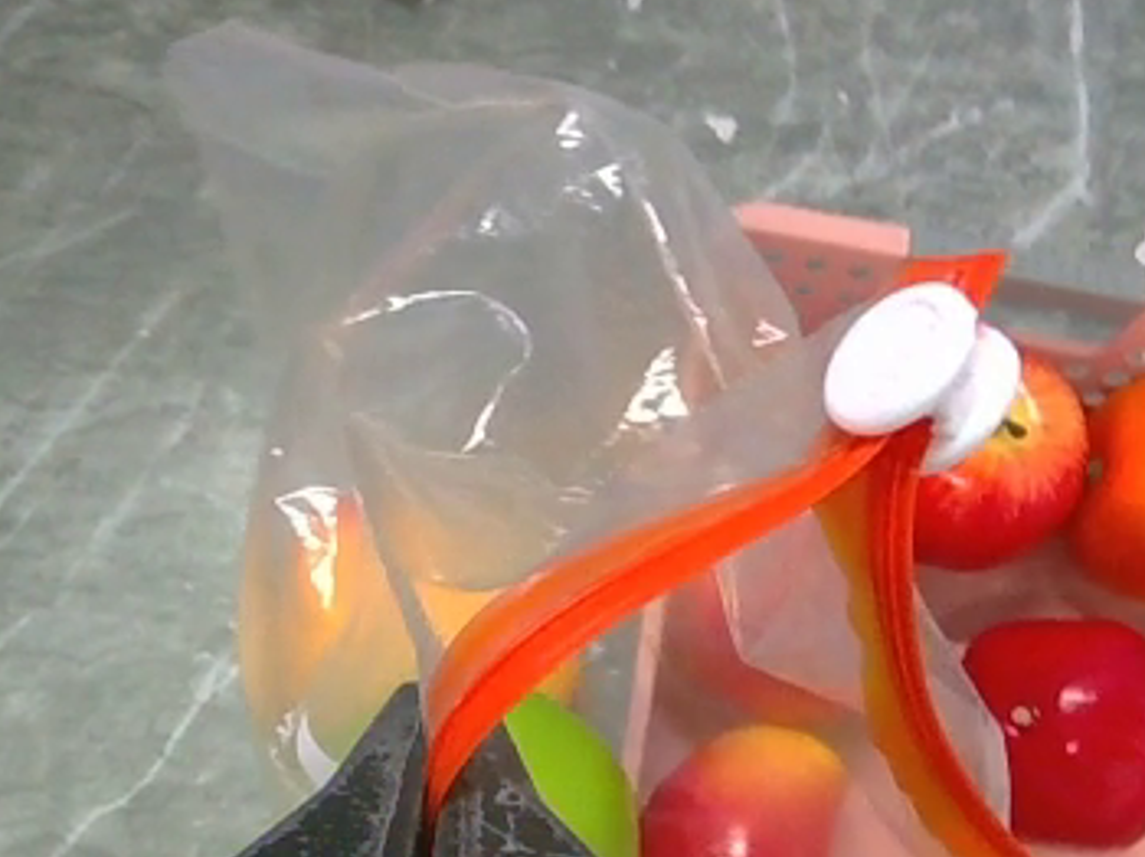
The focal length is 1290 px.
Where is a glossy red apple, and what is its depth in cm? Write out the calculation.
Position in the image: (1100, 721)
Edges: (1060, 620), (1126, 846)
Size in the image = √((1126 - 1060)² + (846 - 620)²) = 235 px
Real size ≈ 7.1 cm
Distance = focal length · real size / size in the image = 1290 · 7.1 / 235 = 39.0 cm
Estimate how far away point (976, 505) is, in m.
0.403
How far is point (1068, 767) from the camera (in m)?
0.382
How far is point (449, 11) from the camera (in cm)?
52.2
